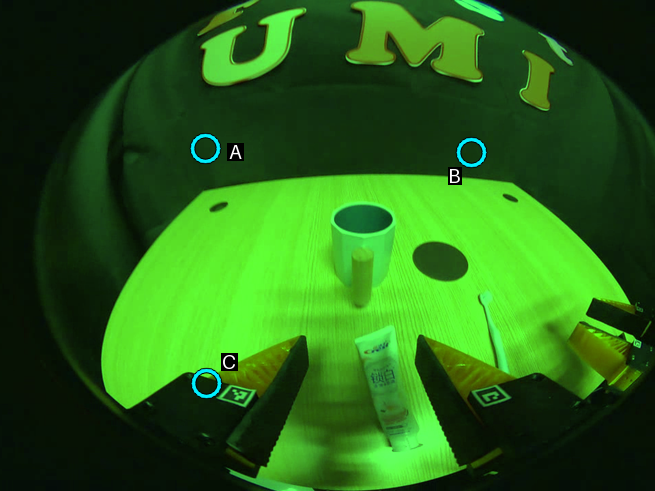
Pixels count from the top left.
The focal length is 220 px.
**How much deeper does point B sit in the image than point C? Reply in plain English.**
That's about 43.1 centimeters.

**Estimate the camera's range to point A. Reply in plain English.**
Point A sits about 51.7 centimeters away.

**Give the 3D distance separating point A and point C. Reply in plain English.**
About 67.5 centimeters apart.

